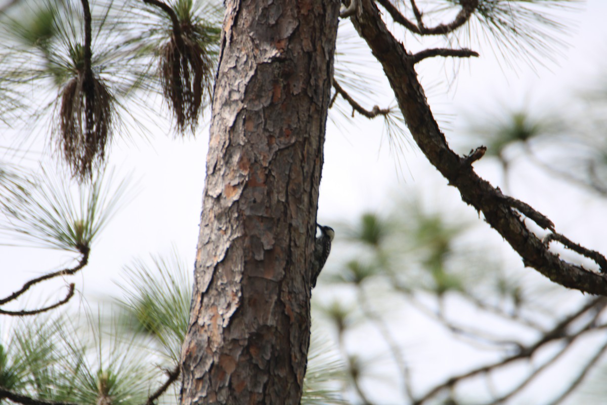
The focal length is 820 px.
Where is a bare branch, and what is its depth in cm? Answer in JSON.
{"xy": [443, 53], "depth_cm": 197.2}
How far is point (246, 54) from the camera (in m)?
1.78
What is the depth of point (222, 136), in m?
1.75
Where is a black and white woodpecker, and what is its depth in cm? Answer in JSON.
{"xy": [321, 251], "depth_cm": 260.5}
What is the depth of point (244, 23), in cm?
181.1
